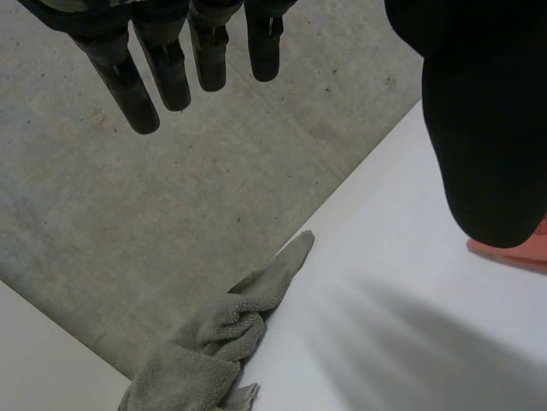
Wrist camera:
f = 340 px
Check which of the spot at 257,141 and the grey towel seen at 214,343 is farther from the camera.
the spot at 257,141
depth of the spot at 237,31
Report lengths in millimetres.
approx. 628 millimetres
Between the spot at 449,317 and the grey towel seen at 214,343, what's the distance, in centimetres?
approx. 27.2 centimetres
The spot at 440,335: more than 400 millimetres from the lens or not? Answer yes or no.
no
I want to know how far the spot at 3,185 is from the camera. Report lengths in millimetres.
approx. 573 millimetres
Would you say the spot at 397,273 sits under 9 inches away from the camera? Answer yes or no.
no
